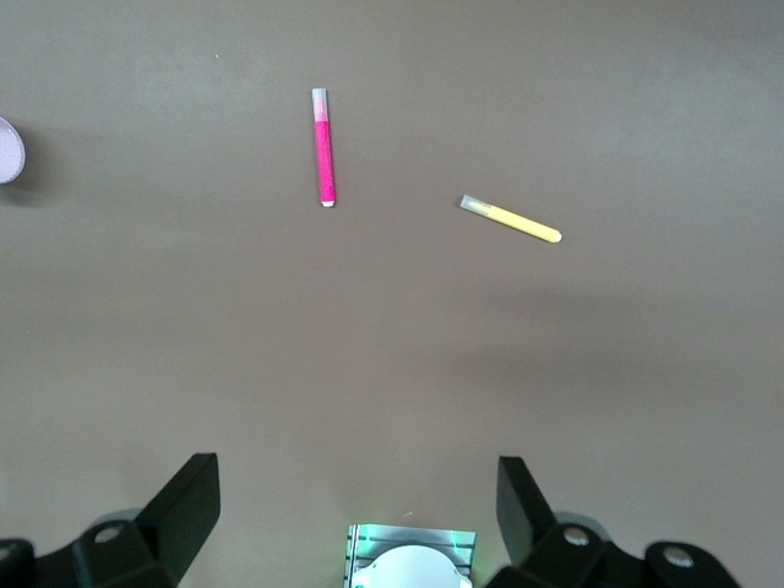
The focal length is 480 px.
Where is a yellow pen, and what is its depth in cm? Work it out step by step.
Location: (511, 221)
Edge pixels: (461, 200), (561, 239)
Apparent size = √((561 − 461)² + (239 − 200)²) = 107 px
Actual size ≈ 13.5 cm
Distance = focal length × actual size / apparent size = 480 × 13.5 / 107 = 60.6 cm
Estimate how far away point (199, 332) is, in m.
0.62
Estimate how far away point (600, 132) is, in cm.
56.0
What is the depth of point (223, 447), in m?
0.67
